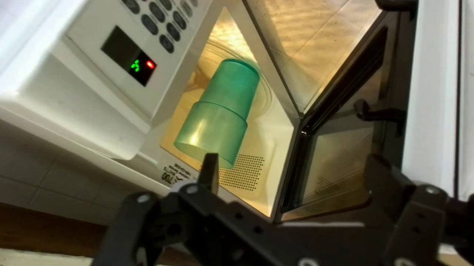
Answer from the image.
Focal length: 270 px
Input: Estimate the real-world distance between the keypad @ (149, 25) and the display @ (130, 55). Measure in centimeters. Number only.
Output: 2.8
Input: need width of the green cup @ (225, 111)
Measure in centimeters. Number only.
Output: 7.1
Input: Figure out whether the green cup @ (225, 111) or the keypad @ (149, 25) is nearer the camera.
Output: keypad
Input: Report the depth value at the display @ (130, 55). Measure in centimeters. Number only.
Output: 17.3
